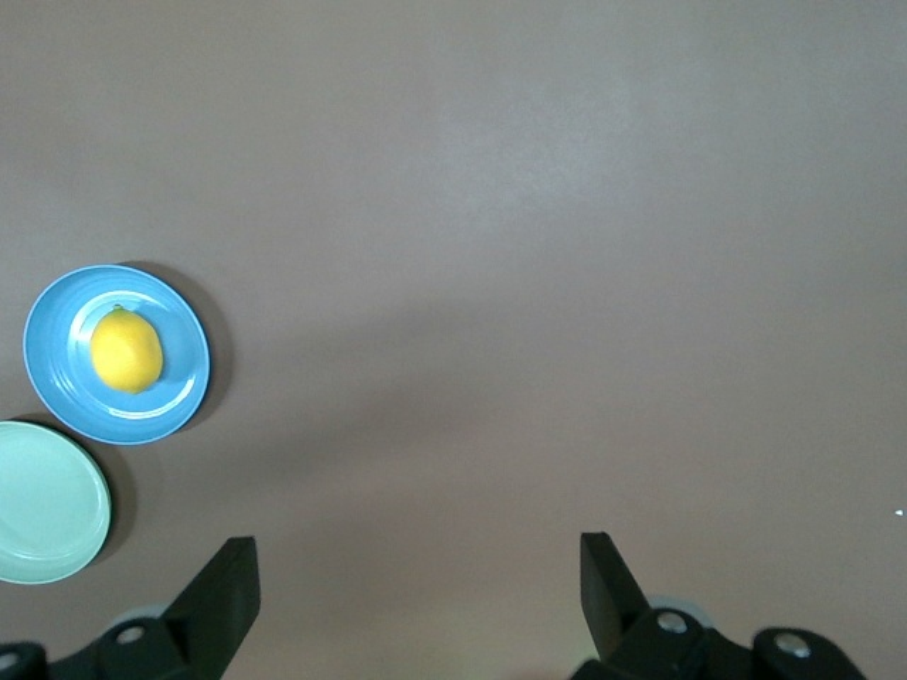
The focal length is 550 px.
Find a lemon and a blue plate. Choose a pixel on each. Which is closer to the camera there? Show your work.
Lemon: pixel (128, 357), depth ~ 54.5 cm
Blue plate: pixel (111, 417), depth ~ 60.4 cm
Compare the depths: 54.5 < 60.4
Closer: lemon
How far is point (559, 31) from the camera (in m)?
0.55
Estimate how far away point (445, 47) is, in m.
0.55
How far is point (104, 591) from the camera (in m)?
0.66
